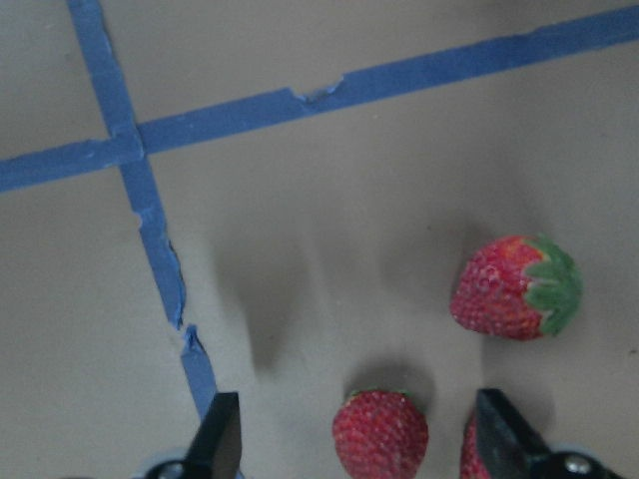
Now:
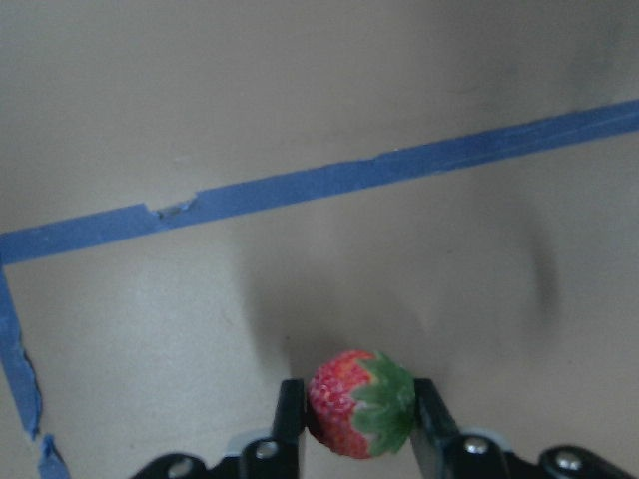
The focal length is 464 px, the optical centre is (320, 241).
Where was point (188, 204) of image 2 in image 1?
[334, 87]
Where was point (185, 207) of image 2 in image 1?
[331, 90]
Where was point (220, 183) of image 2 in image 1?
[367, 63]
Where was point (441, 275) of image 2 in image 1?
[593, 161]
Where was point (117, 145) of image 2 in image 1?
[263, 24]
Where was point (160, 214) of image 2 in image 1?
[305, 98]
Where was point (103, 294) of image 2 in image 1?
[247, 184]
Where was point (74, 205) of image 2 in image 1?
[219, 90]
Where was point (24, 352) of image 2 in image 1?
[169, 243]
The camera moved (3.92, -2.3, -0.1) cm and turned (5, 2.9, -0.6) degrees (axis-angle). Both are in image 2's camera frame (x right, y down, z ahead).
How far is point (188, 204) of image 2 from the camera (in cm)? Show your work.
Match in image 1: (334, 87)
Lens distortion: small
Without the rotation = (334, 87) rotated by (-5, -2.9, 0.6) degrees = (312, 131)
Parallax in x = 312 - 188 = 124 px
Pixels from centre = 312 - 320 = -8 px
Depth = (focal length * move right - pixels from centre * move ahead) / parallax = (464 * 3.92 - (-8) * (-0.1)) / 124 = (1818.88 - 0.8) / 124 = 1818.08 / 124 = 14.7 cm
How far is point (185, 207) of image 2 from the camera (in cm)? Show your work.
Match in image 1: (331, 90)
Lens distortion: small
Without the rotation = (331, 90) rotated by (-5, -2.9, 0.6) degrees = (309, 134)
Parallax in x = 309 - 185 = 124 px
Pixels from centre = 309 - 320 = -11 px
Depth = (focal length * move right - pixels from centre * move ahead) / parallax = (464 * 3.92 - (-11) * (-0.1)) / 124 = (1818.88 - 1.1) / 124 = 1817.78 / 124 = 14.7 cm
